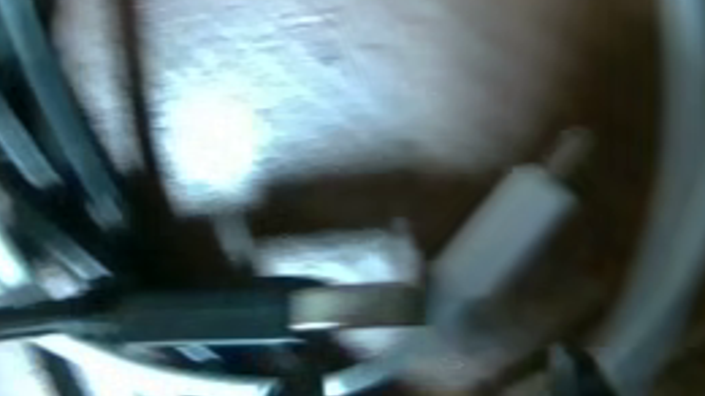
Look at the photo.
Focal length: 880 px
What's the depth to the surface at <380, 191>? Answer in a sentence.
It's about 11.5 cm away.
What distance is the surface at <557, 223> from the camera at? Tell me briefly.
Approximately 11.0 cm.
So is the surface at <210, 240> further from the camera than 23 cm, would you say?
No.
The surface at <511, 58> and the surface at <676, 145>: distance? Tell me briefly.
Roughly 2.3 cm.
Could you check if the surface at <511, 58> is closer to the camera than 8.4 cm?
No.
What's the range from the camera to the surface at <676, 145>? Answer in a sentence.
I'd estimate 10.5 cm.
